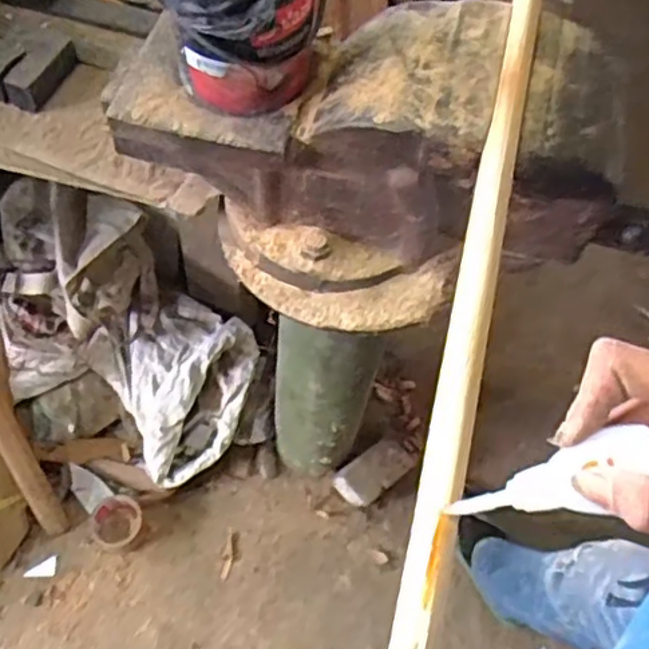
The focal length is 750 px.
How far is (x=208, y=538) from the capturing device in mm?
1299

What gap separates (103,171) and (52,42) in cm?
16.6

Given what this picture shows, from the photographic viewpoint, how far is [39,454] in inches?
48.62

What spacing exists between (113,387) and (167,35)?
737mm

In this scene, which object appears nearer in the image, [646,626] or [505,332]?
[646,626]

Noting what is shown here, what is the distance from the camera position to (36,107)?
0.78 m

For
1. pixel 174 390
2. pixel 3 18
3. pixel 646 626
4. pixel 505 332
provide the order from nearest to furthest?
pixel 646 626 < pixel 3 18 < pixel 174 390 < pixel 505 332

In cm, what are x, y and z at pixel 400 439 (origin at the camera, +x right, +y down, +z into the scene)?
(13.8, 20.8, 139.3)

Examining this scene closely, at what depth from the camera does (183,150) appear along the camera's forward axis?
1.996 feet

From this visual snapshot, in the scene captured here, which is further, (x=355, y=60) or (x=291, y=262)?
(x=291, y=262)

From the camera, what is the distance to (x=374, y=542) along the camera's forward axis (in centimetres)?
131.7

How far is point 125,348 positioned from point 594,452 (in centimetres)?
98.8

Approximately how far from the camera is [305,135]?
58.2cm

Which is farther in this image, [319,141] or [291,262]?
[291,262]

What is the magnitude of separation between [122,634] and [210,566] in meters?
0.17

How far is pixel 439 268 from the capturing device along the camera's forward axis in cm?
67.9

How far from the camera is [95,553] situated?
1.26 m

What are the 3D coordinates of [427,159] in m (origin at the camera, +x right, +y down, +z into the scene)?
(0.075, -0.121, 0.542)

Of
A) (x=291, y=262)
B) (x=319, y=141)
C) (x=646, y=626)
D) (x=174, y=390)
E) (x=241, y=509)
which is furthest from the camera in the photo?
(x=241, y=509)

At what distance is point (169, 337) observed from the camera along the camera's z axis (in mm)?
1208

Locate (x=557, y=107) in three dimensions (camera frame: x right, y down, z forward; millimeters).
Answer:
(165, -155, 528)

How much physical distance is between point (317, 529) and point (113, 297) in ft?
1.76

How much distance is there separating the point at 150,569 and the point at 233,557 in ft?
0.46
